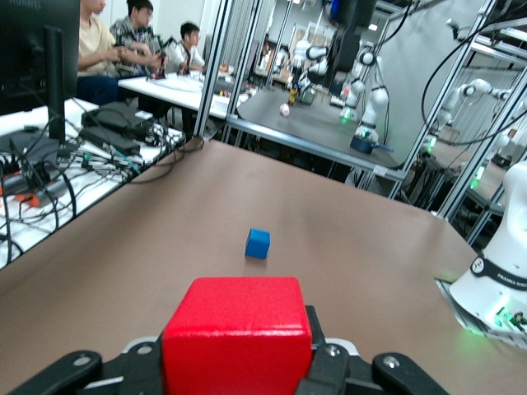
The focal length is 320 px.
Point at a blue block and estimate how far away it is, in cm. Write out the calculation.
Pixel: (258, 240)
Edge pixels: (254, 257), (261, 231)
Apparent size = √((261 - 254)² + (257 - 231)²) = 27 px
True size ≈ 6.5 cm
Depth = focal length · true size / apparent size = 320 · 6.5 / 27 = 77.0 cm
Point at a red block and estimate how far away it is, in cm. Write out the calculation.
Pixel: (236, 336)
Edge pixels: (162, 336), (310, 336)
Apparent size = 310 - 162 = 148 px
True size ≈ 5.0 cm
Depth = focal length · true size / apparent size = 320 · 5.0 / 148 = 10.8 cm
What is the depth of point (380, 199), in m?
1.463
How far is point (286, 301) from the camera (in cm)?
12.4
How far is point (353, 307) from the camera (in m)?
0.714
